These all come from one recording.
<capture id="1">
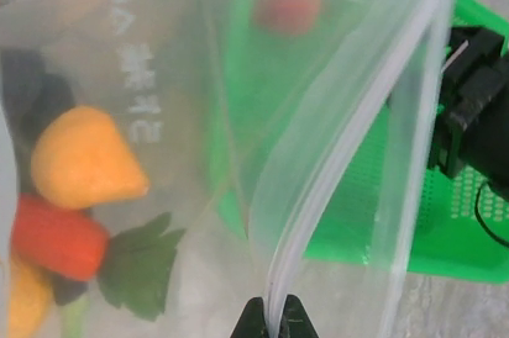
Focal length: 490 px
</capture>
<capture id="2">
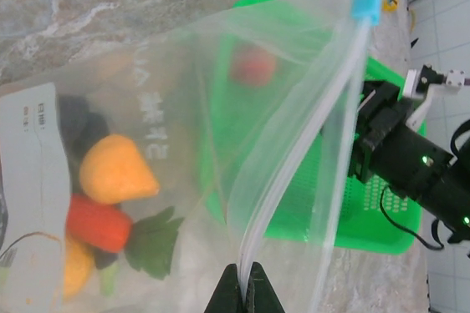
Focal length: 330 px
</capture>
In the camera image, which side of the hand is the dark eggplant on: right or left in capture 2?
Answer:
left
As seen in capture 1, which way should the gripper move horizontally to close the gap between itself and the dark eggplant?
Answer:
left
